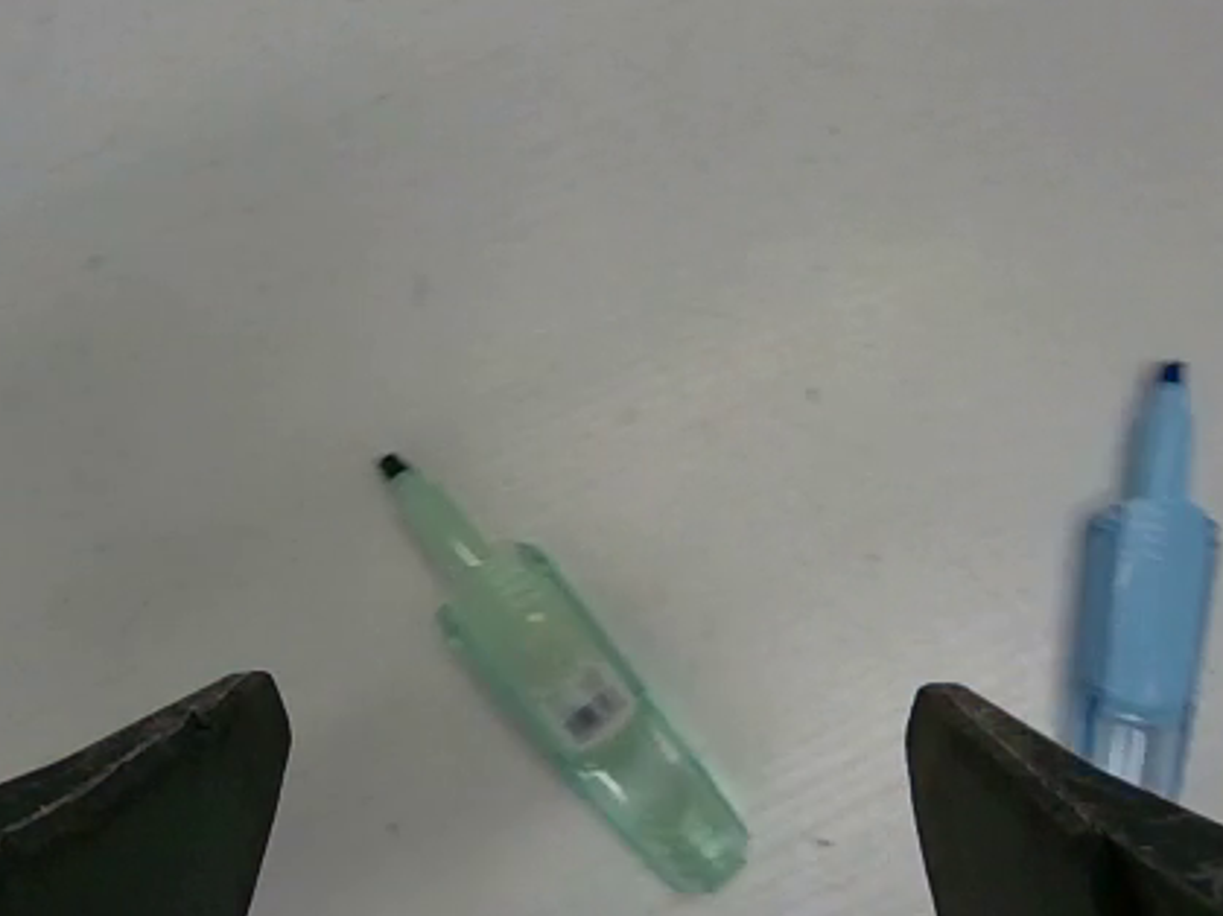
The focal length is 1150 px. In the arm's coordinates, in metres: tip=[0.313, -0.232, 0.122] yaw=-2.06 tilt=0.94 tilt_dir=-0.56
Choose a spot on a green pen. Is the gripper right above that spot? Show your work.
Green pen: at (515, 622)
Going straight down, the gripper lands at: (571, 681)
Gap right in the picture ≈ -0.012 m
Gap up in the picture ≈ 0.012 m
Picture right, in the arm's axes = (cos(yaw), sin(yaw)) = (cos(-2.06), sin(-2.06)) = (-0.470, -0.883)
Picture up, in the arm's axes = (-sin(yaw), cos(yaw)) = (0.883, -0.470)
Move = gap right · picture right + gap up · picture up = -0.012 · (-0.470, -0.883) + 0.012 · (0.883, -0.470) = (0.016, 0.005) m
Target = tip + move = (0.313, -0.232) + (0.016, 0.005) = (0.329, -0.227) m
Distance to move = √(0.016² + 0.005²) = 0.017 m
Lined up (within 0.02 m)? 0.017 < 0.02, so yes
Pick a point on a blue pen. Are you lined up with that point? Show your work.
Blue pen: at (1151, 558)
Going straight down, the gripper lands at: (571, 681)
Gap right in the picture ≈ 0.125 m
Gap up in the picture ≈ 0.026 m
Picture right, in the arm's axes = (cos(yaw), sin(yaw)) = (cos(-2.06), sin(-2.06)) = (-0.470, -0.883)
Picture up, in the arm's axes = (-sin(yaw), cos(yaw)) = (0.883, -0.470)
Move = gap right · picture right + gap up · picture up = 0.125 · (-0.470, -0.883) + 0.026 · (0.883, -0.470) = (-0.036, -0.123) m
Target = tip + move = (0.313, -0.232) + (-0.036, -0.123) = (0.277, -0.355) m
Distance to move = √((-0.036)² + (-0.123)²) = 0.128 m
Lined up (within 0.02 m)? 0.128 ≥ 0.02, so no
